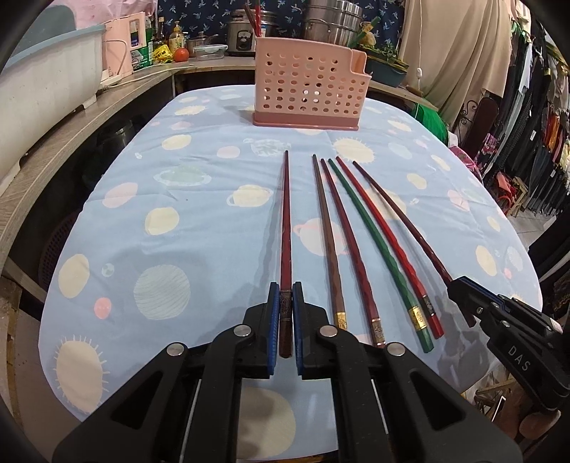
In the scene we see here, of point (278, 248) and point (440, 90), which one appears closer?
point (278, 248)

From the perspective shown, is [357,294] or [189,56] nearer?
[357,294]

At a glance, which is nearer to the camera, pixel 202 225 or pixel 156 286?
pixel 156 286

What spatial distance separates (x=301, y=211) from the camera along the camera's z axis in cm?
20.4

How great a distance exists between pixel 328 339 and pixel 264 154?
234 mm

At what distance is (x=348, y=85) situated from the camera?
27.6 centimetres

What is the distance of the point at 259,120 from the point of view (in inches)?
12.36

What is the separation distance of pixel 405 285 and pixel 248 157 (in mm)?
218

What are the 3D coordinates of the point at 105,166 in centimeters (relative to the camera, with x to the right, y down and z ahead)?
(-50.0, -18.0, 43.7)

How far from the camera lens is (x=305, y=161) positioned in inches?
10.18

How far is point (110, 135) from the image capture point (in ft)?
1.333

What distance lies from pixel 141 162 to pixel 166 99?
54.9cm

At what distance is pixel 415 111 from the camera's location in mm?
850

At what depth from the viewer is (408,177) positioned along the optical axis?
26.8cm

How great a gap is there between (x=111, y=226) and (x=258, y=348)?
194 millimetres

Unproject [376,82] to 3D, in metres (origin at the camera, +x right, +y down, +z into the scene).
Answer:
(0.388, -0.635, 0.721)

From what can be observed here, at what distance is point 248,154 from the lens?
0.843ft
